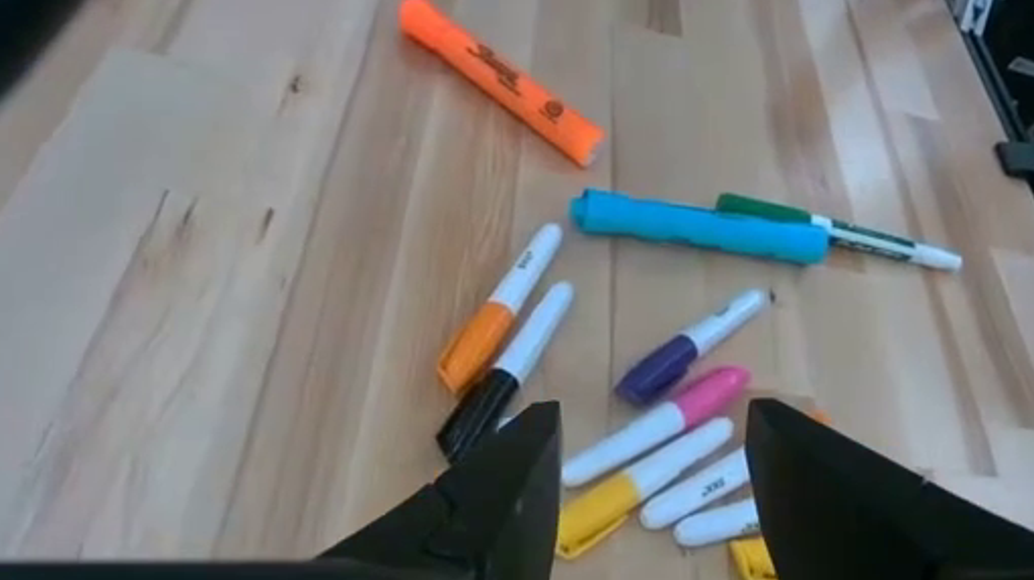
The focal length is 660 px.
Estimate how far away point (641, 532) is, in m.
0.228
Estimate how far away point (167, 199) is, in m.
0.243
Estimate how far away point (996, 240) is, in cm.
37.1
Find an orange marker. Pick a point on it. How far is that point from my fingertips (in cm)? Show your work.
Where the fingertips would meet: pixel (661, 433), depth ≈ 11.0 cm
Orange marker: pixel (548, 116), depth ≈ 30.2 cm
Ahead = object depth − fingertip depth = 30.2 − 11.0 = 19.2 cm
Right of the fingertips ≈ -3.4 cm
Down from the fingertips ≈ -11.2 cm
Distance = √(ahead² + right² + down²) = √(19.2² + (-3.4)² + (-11.2)²) = 22.5 cm
